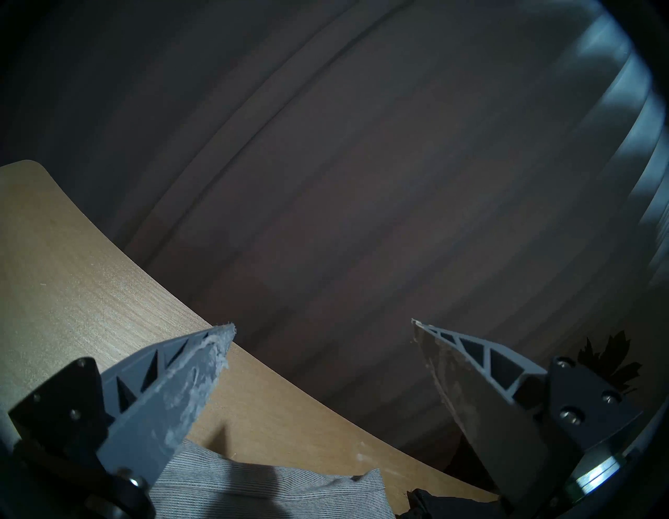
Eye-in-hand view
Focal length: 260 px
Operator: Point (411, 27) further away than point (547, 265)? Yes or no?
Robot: No.
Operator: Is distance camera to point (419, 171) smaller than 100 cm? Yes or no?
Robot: Yes.
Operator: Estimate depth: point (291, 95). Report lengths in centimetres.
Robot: 59.4 cm.
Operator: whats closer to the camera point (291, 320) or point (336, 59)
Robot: Point (336, 59).
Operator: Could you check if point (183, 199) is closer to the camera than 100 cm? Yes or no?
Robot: Yes.
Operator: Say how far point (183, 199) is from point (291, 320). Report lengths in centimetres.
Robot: 50.3 cm.
